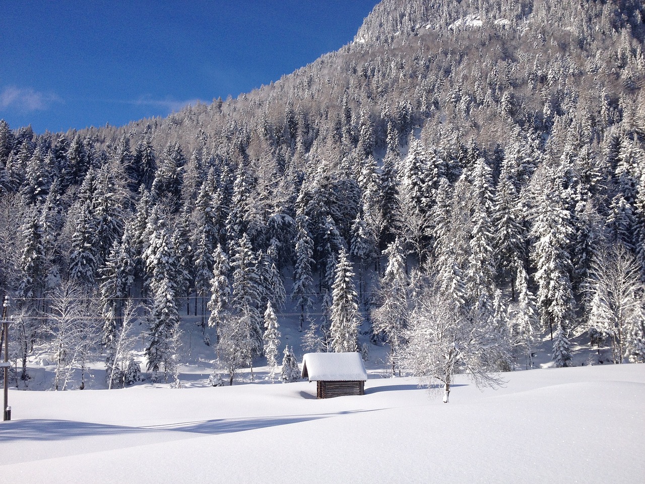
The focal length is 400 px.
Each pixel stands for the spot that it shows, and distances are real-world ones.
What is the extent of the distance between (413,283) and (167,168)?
170 ft

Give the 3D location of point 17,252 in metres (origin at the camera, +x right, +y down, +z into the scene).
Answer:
(-34.85, 1.24, 46.00)

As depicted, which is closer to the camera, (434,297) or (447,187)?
(434,297)

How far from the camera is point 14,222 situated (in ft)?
171

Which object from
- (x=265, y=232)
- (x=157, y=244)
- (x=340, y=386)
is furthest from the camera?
(x=265, y=232)

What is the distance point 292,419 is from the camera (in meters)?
19.8

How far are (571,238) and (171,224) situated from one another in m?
51.6

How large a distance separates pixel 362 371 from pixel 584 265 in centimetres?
2947

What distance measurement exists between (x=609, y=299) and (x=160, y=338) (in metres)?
44.9

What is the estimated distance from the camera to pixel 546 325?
4638cm

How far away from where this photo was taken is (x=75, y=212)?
54.8 m

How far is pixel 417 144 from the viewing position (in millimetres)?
62156

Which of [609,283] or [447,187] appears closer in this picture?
[609,283]

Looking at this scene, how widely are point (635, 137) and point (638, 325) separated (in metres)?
53.7

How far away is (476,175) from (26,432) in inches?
2024

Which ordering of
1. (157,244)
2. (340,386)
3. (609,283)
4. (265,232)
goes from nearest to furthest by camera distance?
1. (340,386)
2. (609,283)
3. (157,244)
4. (265,232)

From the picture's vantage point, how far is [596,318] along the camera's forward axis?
38469mm

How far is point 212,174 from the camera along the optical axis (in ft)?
212

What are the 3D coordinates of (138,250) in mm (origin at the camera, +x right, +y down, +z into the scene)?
(-23732, 1071, 51812)

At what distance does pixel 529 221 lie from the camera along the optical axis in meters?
51.7

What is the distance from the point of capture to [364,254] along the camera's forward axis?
57.6m

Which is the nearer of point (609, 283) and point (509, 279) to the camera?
point (609, 283)

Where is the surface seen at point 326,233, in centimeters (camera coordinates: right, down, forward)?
(61, -118, 5716)
